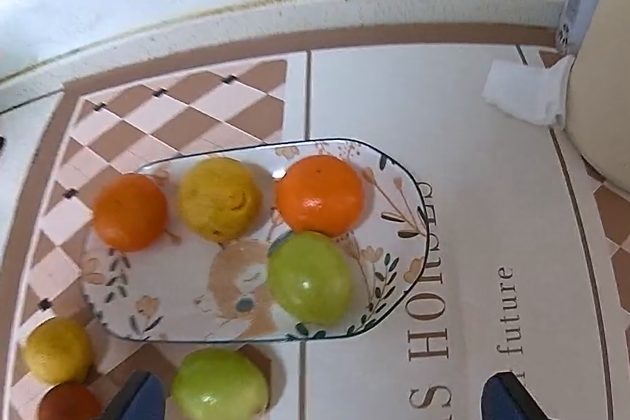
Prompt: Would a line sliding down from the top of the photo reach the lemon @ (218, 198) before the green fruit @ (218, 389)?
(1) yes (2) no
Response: (1)

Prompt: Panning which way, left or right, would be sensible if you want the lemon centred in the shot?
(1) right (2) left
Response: (2)

